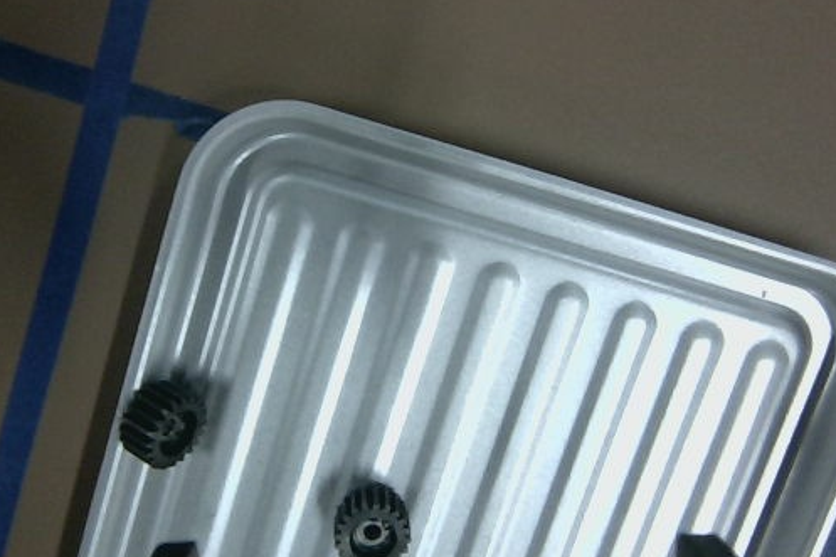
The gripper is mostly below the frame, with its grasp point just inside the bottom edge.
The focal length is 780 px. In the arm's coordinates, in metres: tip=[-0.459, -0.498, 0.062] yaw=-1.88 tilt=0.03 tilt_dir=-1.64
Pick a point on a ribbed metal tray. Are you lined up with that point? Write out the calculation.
Ribbed metal tray: pixel (582, 374)
Spot straight below the gripper: (409, 449)
Error right in the image ≈ 0.050 m
Error up in the image ≈ 0.021 m
Image right, in the arm's axes = (cos(yaw), sin(yaw)) = (cos(-1.88), sin(-1.88)) = (-0.304, -0.953)
Image up, in the arm's axes = (-sin(yaw), cos(yaw)) = (0.953, -0.304)
Move = error right × image right + error up × image up = 0.050 × (-0.304, -0.953) + 0.021 × (0.953, -0.304) = (0.005, -0.054) m
New position = tip + move = (-0.459, -0.498) + (0.005, -0.054) = (-0.454, -0.552) m
Distance to move = √(0.005² + (-0.054)²) = 0.054 m
Lined up (within 0.02 m)? 0.054 ≥ 0.02, so no
